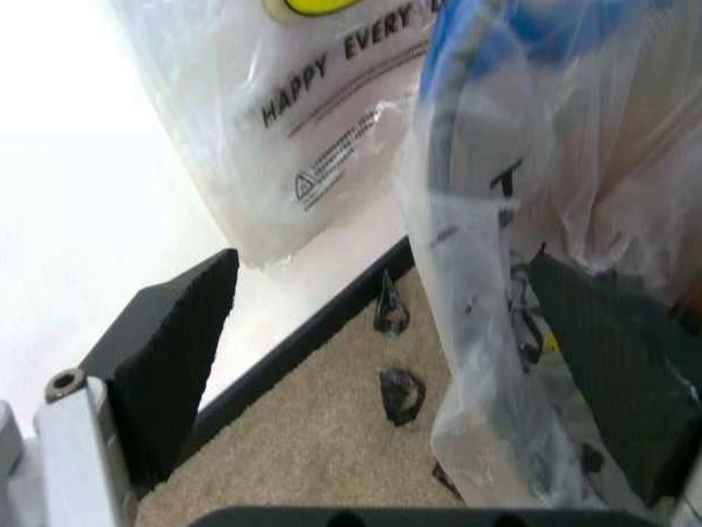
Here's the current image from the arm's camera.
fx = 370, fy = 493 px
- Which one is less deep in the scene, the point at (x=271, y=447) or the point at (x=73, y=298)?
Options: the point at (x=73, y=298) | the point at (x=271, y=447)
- the point at (x=73, y=298)
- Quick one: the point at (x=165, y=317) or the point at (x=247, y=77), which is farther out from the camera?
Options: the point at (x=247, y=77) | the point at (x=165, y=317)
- the point at (x=247, y=77)
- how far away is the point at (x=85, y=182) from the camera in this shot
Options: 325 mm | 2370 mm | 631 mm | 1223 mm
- 325 mm
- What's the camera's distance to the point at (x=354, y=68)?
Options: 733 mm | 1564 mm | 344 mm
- 344 mm
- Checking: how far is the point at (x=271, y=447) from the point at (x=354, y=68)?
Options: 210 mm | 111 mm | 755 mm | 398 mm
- 398 mm
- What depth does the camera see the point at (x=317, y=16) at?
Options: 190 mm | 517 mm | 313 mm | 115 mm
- 313 mm
